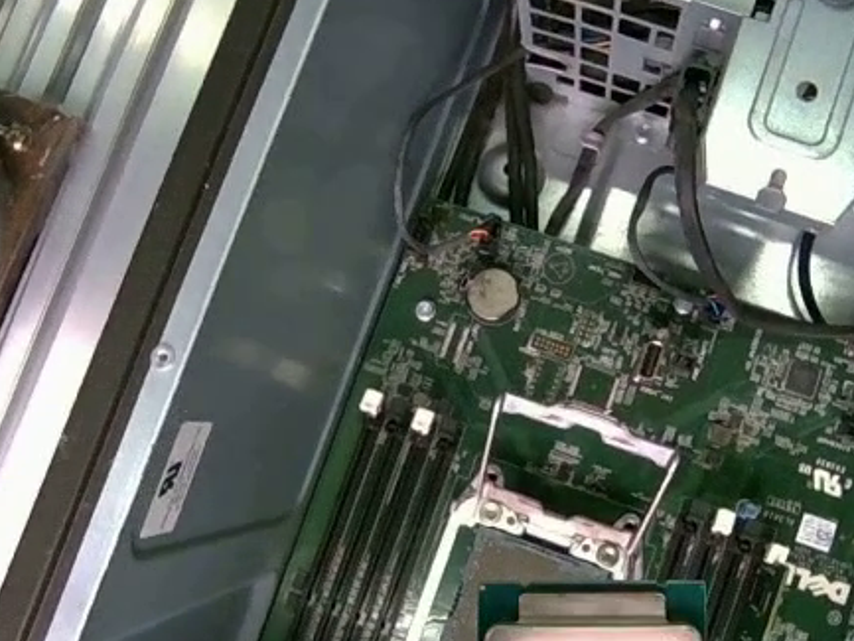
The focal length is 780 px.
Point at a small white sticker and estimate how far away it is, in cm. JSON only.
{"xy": [194, 432], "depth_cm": 19.6}
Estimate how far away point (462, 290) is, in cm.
30.6
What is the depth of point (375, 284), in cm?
30.0
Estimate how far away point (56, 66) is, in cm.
35.0
